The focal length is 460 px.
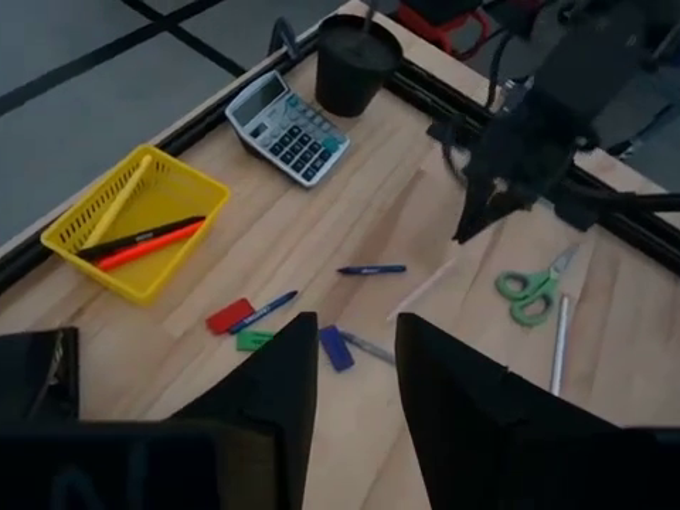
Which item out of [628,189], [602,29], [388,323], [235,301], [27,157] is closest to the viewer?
[602,29]

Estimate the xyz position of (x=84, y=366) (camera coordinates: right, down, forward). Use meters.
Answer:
(-0.233, 0.101, 0.405)

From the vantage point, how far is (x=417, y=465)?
1.471 feet

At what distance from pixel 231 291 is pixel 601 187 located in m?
0.605

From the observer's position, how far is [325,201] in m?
0.587

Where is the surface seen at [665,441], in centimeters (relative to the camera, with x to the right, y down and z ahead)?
(2.5, 1.4, 3.6)

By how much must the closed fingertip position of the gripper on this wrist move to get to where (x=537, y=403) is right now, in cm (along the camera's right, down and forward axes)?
(2.2, 0.1, -4.4)

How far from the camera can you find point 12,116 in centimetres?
148.8

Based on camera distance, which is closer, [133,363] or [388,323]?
[133,363]

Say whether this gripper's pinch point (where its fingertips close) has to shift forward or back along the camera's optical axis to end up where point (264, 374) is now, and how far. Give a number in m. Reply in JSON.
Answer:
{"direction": "back", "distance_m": 0.038}

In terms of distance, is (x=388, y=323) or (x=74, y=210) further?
(x=388, y=323)

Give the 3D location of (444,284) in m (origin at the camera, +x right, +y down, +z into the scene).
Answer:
(0.128, 0.036, 0.574)

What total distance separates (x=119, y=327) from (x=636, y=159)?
2635 mm

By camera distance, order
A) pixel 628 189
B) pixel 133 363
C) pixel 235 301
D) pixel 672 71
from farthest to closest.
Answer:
pixel 672 71
pixel 628 189
pixel 235 301
pixel 133 363

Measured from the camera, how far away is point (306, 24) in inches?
89.03

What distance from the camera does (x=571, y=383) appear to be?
0.554m

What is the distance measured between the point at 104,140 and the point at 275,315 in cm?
137.5

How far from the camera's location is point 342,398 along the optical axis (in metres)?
0.461

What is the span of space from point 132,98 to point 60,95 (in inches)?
9.51

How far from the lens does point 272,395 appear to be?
65 millimetres

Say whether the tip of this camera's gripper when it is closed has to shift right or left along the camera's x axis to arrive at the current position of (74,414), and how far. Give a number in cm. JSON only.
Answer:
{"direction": "left", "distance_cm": 23.0}

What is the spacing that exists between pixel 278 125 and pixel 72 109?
4.419ft

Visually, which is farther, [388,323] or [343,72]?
[343,72]

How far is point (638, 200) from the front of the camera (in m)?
0.673

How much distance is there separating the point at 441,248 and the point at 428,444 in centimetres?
53.3

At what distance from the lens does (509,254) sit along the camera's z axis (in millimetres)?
634

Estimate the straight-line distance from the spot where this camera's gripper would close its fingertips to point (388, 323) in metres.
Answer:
0.419
